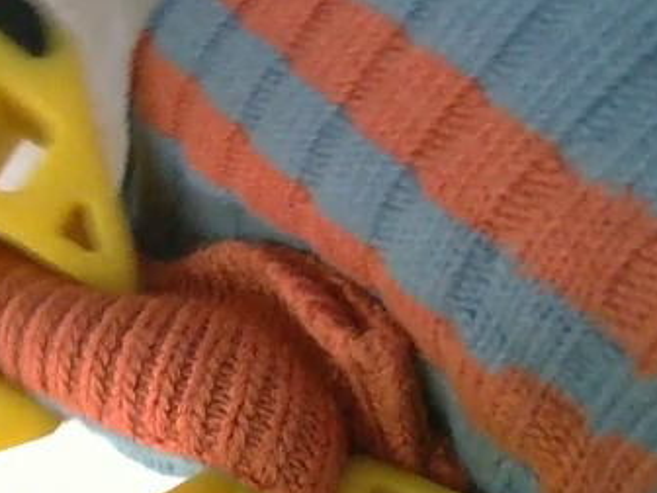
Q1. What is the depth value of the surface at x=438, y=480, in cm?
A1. It's about 8.3 centimeters away.

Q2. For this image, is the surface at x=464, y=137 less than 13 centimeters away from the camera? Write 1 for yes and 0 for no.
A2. 1

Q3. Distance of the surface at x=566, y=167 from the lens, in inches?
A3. Roughly 2.9 inches from the viewpoint.

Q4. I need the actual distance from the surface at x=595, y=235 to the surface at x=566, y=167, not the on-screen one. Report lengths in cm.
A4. I'd say 0.7 centimeters.

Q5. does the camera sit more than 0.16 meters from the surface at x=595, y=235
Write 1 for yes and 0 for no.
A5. 0

